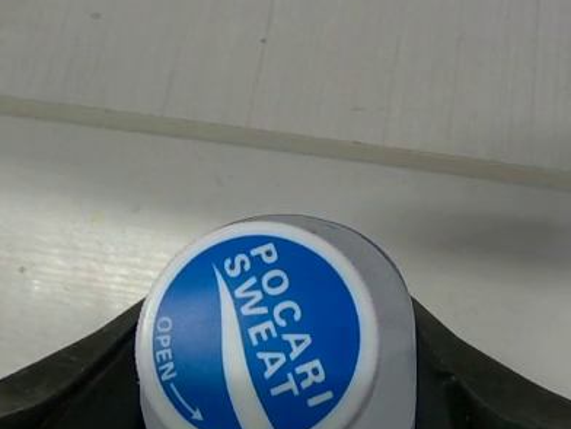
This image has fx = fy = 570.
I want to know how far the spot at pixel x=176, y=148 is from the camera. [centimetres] Roughly 30.2 centimetres from the viewpoint.
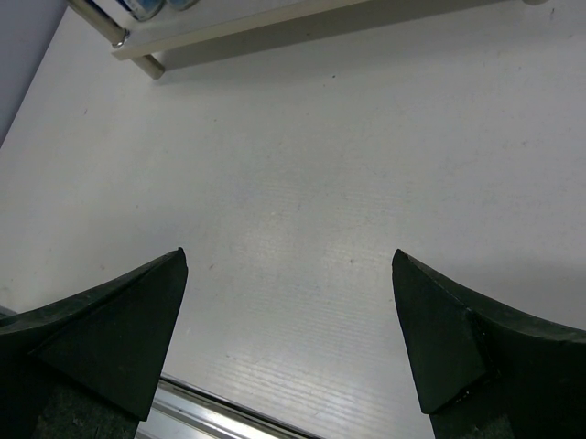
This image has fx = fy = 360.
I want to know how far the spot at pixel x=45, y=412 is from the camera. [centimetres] Roughly 7.2 centimetres from the viewpoint.
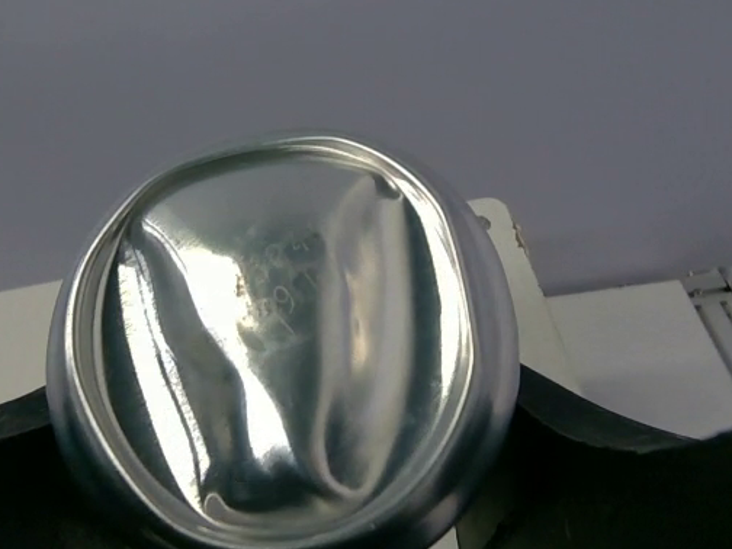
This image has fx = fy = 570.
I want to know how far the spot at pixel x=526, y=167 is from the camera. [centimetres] Roughly 53.3 centimetres from the viewpoint.
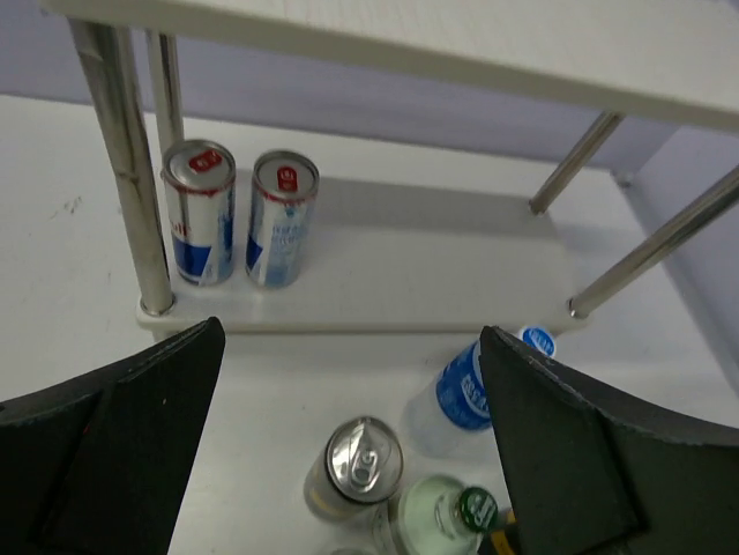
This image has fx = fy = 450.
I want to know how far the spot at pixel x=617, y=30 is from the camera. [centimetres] Roughly 30.1 centimetres from the viewpoint.
